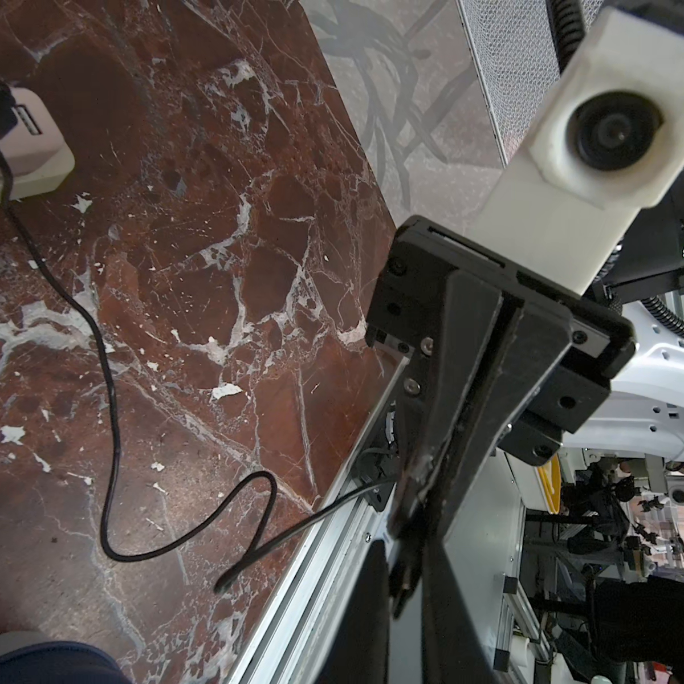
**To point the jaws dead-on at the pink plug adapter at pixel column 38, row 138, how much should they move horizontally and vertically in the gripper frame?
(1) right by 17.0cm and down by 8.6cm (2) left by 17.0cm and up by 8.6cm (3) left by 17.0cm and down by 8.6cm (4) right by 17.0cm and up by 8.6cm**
2

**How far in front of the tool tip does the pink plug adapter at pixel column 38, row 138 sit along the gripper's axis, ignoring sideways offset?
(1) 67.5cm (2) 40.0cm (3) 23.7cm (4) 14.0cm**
4

